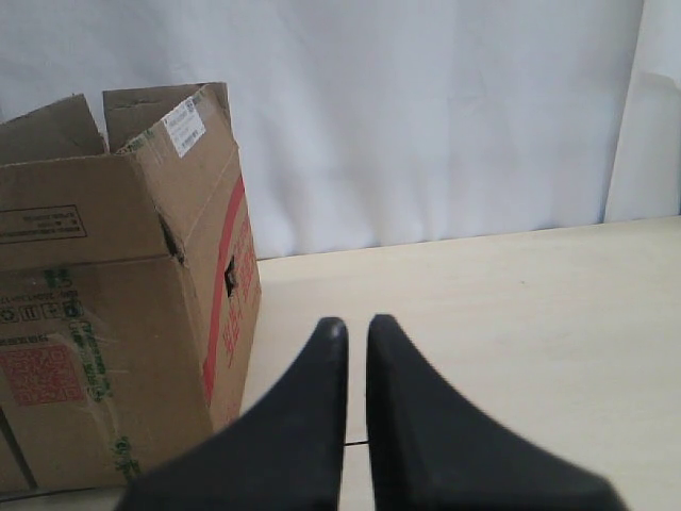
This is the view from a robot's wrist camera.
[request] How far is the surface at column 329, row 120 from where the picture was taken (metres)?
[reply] about 0.635 metres
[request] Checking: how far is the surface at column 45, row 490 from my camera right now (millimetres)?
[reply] about 374 millimetres
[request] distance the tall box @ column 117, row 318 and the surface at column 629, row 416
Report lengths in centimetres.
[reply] about 35.3 centimetres
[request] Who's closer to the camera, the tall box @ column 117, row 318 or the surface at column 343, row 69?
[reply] the tall box @ column 117, row 318
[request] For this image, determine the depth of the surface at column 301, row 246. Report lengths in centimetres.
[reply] about 70.2 centimetres
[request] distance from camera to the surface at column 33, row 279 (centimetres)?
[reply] about 31.2 centimetres
